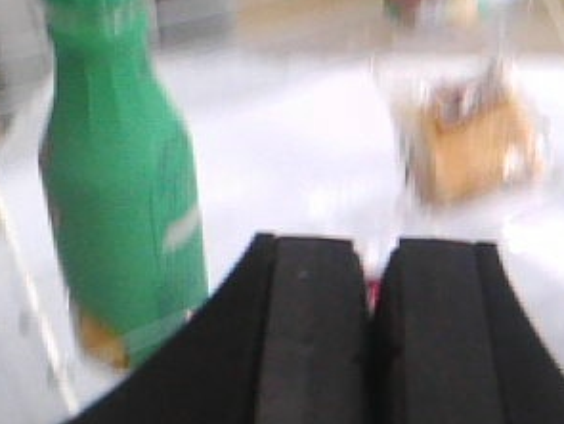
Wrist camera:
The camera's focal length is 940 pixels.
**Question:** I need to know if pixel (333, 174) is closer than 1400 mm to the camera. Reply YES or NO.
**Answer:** YES

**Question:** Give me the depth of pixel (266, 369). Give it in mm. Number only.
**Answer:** 90

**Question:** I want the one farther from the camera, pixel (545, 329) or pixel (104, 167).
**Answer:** pixel (545, 329)

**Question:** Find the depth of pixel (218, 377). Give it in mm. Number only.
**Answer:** 87

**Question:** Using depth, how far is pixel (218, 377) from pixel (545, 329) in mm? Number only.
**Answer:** 564

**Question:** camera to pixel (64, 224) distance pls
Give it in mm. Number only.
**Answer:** 420

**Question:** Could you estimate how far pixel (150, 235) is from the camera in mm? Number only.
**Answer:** 418

